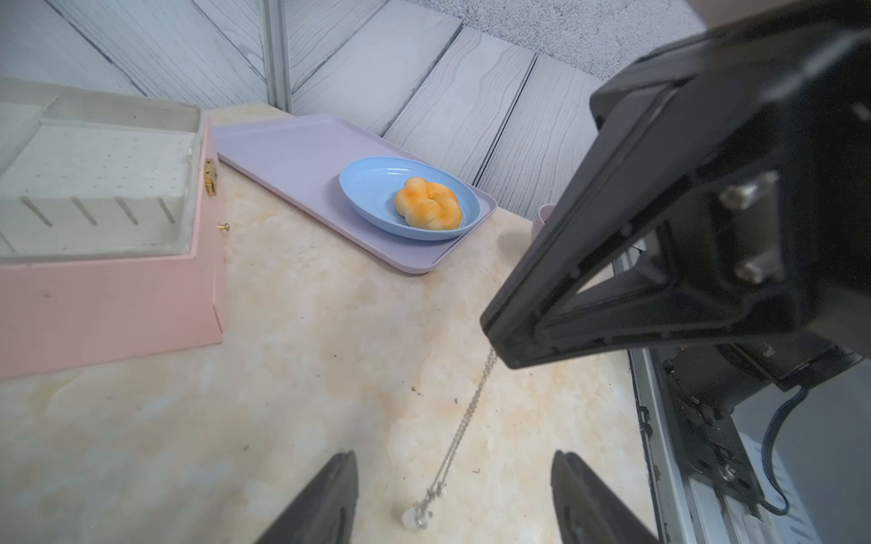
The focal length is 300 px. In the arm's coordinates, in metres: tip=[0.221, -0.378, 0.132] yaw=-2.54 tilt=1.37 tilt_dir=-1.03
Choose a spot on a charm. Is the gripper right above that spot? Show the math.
Charm: pixel (418, 518)
Going straight down, the gripper lands: below the picture
Gap right in the picture ~ 0.015 m
Gap up in the picture ~ 0.019 m
Picture right, in the arm's axes = (cos(yaw), sin(yaw)) = (cos(-2.54), sin(-2.54)) = (-0.824, -0.566)
Picture up, in the arm's axes = (-sin(yaw), cos(yaw)) = (0.566, -0.824)
Move = gap right * picture right + gap up * picture up = 0.015 * (-0.824, -0.566) + 0.019 * (0.566, -0.824) = (-0.002, -0.024) m
Target = tip + move = (0.221, -0.378) + (-0.002, -0.024) = (0.219, -0.402) m
Length of the move = sqrt((-0.002)**2 + (-0.024)**2) = 0.024 m
Lined up (within 0.02 m)? 0.024 >= 0.02, so no
